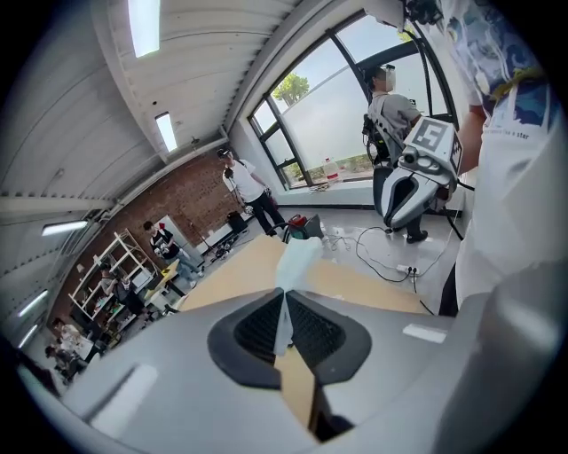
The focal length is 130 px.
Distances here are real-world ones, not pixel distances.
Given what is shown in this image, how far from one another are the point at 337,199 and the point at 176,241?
3.638m

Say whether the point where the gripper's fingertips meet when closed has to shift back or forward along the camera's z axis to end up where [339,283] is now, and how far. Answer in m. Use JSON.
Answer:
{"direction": "forward", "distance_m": 0.306}

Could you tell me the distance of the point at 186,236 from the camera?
325.2 centimetres

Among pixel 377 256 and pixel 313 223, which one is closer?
pixel 377 256

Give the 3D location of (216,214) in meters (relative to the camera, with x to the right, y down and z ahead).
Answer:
(-1.955, -0.334, 3.696)

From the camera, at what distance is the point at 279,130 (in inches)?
99.72

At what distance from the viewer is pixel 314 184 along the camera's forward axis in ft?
9.156

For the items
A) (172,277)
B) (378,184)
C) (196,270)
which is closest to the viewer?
(378,184)

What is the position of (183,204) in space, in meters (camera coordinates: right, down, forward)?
(-2.721, -0.574, 3.123)

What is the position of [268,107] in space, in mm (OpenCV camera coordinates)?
(-318, -2508, 2291)

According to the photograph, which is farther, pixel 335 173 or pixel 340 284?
pixel 335 173

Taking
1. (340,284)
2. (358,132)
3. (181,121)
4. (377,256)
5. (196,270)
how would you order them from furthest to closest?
(196,270)
(181,121)
(358,132)
(377,256)
(340,284)

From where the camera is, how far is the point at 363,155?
5.646 feet

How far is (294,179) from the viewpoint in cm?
325.2

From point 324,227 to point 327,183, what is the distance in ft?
3.061

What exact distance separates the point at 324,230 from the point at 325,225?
11.5cm

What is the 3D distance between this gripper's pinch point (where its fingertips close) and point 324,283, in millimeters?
393

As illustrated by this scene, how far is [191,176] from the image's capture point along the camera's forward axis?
3159mm

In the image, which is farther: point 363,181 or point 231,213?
point 231,213

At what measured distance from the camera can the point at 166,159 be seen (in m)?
2.461

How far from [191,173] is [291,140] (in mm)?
2820

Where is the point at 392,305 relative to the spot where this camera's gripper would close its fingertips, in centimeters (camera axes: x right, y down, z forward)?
(28.5, 16.2, 15.8)

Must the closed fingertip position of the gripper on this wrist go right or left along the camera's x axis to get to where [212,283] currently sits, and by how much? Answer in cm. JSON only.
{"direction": "left", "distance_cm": 46.7}

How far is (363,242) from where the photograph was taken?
144.2 centimetres

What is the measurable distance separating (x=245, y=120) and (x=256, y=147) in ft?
2.540

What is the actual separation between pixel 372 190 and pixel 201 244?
4207 millimetres

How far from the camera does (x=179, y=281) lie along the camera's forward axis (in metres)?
2.927
